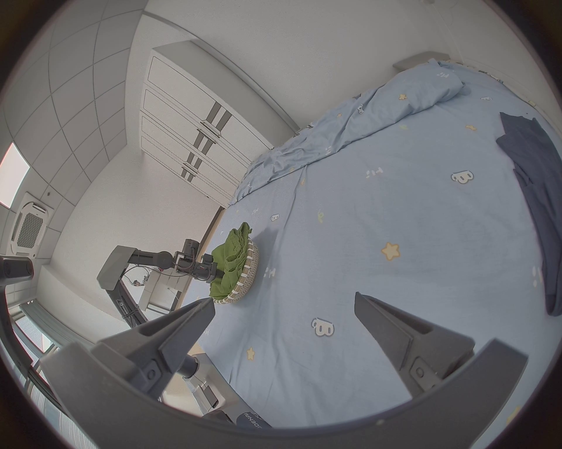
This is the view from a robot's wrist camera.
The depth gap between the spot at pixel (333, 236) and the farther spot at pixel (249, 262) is 7.0 centimeters.
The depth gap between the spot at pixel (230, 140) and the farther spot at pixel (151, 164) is 115.7 centimeters.
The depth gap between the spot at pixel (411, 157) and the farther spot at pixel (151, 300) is 201.8 centimeters.
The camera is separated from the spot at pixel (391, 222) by 27.5 centimeters.
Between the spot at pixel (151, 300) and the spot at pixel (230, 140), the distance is 334.7 centimeters.
